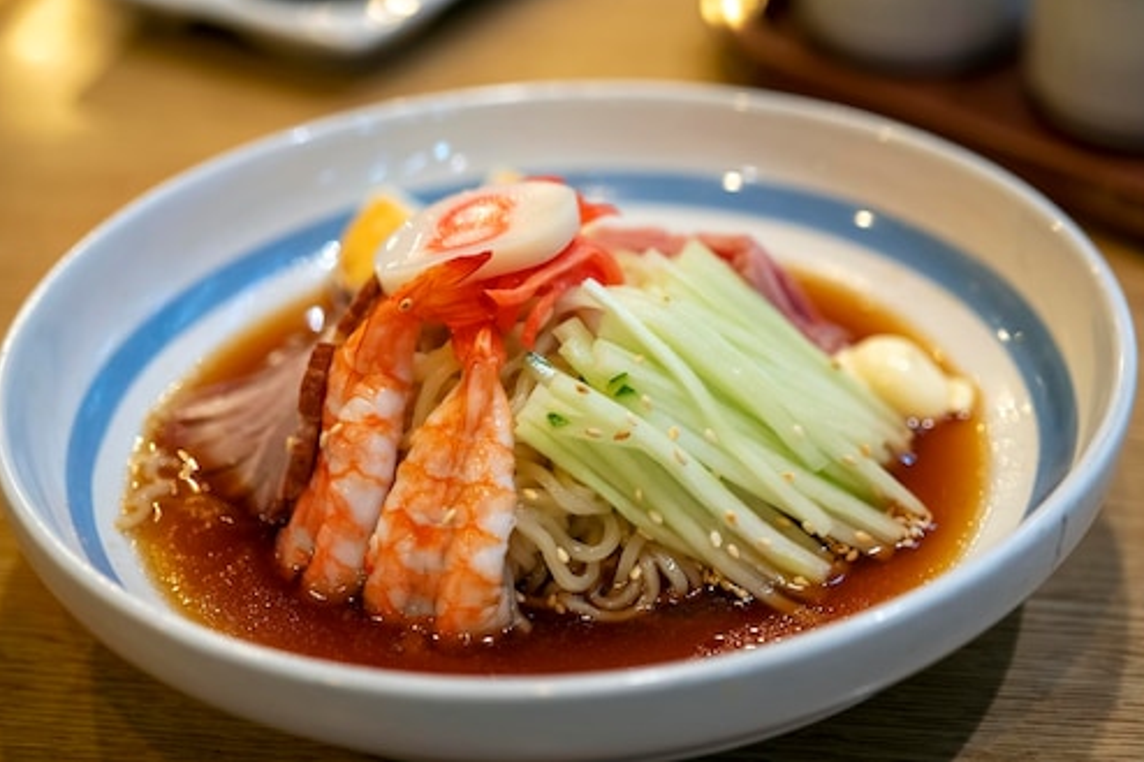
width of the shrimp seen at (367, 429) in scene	1.6 centimetres
